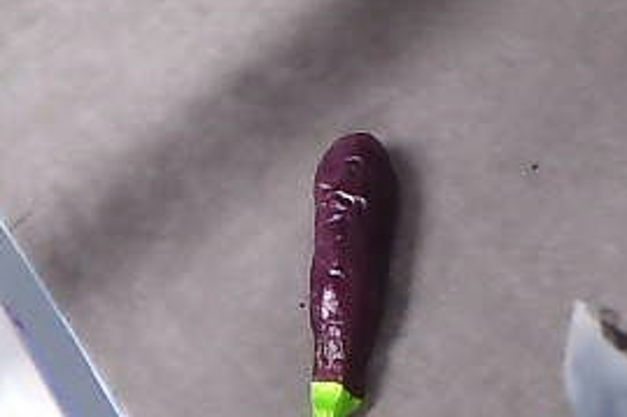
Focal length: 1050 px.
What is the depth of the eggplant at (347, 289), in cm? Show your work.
True size: about 3.9 cm
Edges: (311, 288), (385, 291)
Size in pixels = sqrt((385 - 311)^2 + (291 - 288)^2) = 74 px
Depth = focal length * true size / size in pixels = 1050 * 3.9 / 74 = 55.3 cm
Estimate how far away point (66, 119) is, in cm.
72.3
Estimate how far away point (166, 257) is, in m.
0.621
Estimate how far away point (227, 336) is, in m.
0.573
